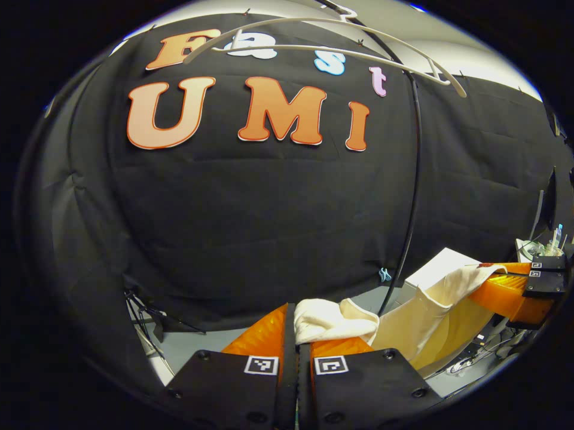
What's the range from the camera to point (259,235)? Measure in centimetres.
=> 75.7 cm
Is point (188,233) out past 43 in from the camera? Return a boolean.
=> false
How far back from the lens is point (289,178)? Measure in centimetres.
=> 70.7 cm
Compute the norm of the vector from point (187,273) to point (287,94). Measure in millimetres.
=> 899 mm
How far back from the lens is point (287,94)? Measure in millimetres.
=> 571 mm
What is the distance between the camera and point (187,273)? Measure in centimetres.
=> 70.1 cm
